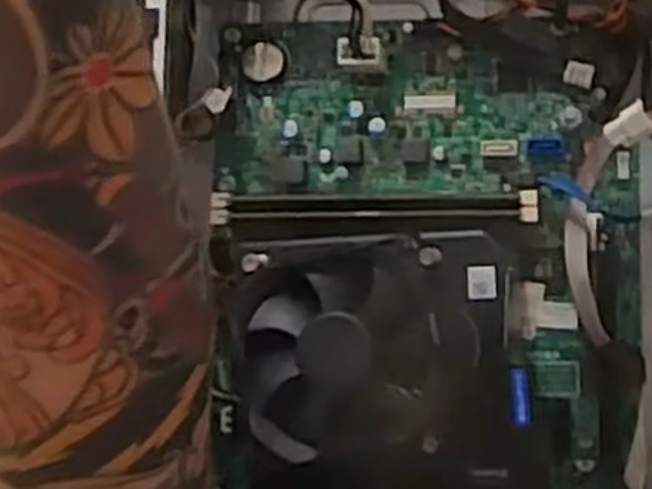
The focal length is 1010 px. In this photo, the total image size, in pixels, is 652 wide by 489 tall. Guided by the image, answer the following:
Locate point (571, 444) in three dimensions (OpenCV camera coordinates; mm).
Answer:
(112, 90, 458)

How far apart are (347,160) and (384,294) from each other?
85 mm

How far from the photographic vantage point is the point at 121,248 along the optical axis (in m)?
0.298

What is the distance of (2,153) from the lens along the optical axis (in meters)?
0.263

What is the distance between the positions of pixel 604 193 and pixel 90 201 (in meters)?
0.258

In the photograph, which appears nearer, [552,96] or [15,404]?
[15,404]

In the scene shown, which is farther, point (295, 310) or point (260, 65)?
point (260, 65)

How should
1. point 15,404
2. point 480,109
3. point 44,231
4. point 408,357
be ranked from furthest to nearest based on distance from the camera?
point 480,109 → point 408,357 → point 15,404 → point 44,231

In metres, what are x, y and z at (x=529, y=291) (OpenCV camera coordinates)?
(0.095, 0.022, 0.463)

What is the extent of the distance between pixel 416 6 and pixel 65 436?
265 millimetres

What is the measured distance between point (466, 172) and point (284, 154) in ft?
0.288

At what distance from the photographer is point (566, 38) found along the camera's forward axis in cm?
45.6

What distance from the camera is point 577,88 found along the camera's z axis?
17.76 inches

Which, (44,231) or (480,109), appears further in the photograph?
(480,109)

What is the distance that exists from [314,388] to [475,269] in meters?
0.082

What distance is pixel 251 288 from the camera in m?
0.438

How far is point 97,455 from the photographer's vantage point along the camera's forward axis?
0.332 metres

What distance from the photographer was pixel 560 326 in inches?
18.14

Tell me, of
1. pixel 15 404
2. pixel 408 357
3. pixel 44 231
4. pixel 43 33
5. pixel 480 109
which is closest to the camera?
pixel 43 33

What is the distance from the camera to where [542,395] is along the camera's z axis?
461mm

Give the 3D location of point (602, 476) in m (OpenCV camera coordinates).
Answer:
(0.126, 0.105, 0.457)

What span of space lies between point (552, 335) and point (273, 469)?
13.6 cm

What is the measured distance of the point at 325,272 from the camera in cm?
43.1
